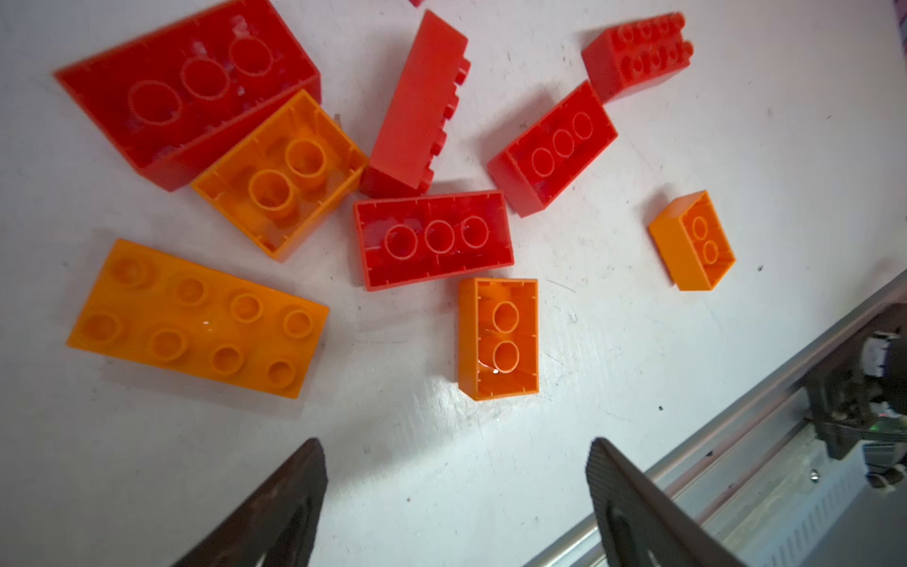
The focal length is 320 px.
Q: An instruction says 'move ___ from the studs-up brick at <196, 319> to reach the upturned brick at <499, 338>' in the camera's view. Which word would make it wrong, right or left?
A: left
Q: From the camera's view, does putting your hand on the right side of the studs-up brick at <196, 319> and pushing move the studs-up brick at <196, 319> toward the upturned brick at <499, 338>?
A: no
